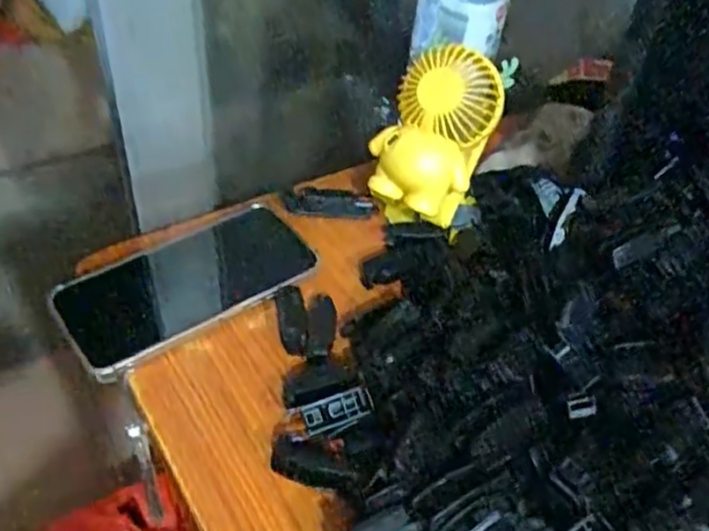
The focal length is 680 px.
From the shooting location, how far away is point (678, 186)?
44.1 cm

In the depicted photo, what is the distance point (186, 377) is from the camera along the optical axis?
0.41 meters

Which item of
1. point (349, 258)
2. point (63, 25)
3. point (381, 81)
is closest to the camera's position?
point (349, 258)

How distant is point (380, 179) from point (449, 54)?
0.09 meters

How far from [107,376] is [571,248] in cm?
29.8

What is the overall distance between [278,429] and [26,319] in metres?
1.10

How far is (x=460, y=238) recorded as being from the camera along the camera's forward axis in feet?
1.65

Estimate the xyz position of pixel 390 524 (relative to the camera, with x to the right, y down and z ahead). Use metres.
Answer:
(0.017, 0.125, 0.326)

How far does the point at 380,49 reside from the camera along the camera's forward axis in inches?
26.66

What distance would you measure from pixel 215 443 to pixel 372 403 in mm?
93

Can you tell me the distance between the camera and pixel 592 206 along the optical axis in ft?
1.48

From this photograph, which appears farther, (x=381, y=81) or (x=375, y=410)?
(x=381, y=81)

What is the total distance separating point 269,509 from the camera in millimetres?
362

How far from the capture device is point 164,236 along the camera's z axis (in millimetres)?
499

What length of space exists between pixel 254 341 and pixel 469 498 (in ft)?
0.57

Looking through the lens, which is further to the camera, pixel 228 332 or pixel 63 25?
pixel 63 25

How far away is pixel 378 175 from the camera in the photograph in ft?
1.51

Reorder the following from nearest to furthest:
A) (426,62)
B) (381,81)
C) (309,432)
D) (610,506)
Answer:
1. (610,506)
2. (309,432)
3. (426,62)
4. (381,81)

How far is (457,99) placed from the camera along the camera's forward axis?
1.429 ft

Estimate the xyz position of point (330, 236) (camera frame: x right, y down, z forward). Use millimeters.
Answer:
(-18, -22, 512)

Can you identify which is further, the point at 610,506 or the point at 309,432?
the point at 309,432

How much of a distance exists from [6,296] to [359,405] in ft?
3.80

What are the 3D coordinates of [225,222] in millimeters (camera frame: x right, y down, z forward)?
(-96, -32, 502)
